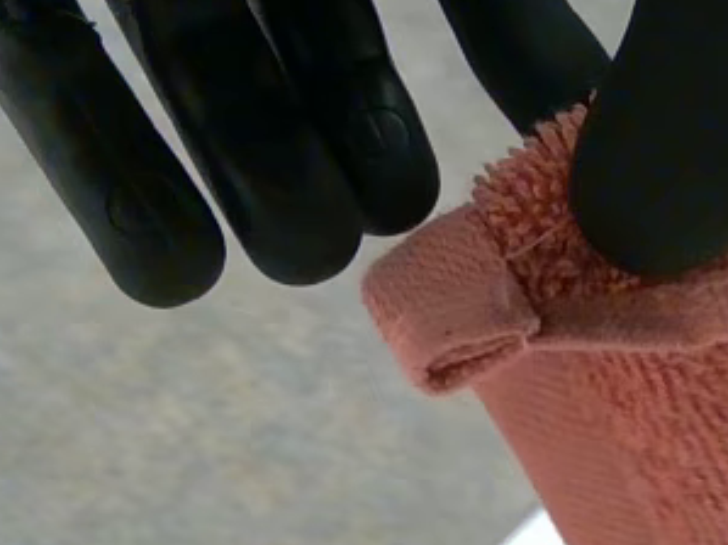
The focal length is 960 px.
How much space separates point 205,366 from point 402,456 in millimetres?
147

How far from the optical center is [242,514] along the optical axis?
2.048 feet

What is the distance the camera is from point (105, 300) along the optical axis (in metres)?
0.596

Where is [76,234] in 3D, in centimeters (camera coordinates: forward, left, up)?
(59.0, 17.4, 2.3)

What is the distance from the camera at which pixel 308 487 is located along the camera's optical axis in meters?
0.634

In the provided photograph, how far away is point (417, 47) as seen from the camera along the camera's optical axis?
64.0 centimetres

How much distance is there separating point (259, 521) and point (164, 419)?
0.304 feet

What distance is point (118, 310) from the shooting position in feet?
1.962

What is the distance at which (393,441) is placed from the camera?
646 millimetres

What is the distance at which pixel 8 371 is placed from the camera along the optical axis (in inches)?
23.06

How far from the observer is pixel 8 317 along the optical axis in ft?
1.916

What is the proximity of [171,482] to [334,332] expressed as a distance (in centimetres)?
14.2

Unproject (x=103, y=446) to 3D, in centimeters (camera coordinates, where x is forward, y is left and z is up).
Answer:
(60.1, 16.2, -10.9)

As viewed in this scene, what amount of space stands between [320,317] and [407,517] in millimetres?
152

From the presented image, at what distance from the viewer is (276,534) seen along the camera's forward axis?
0.630 metres

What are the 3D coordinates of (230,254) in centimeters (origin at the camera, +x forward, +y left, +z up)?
(61.0, 8.4, 1.1)
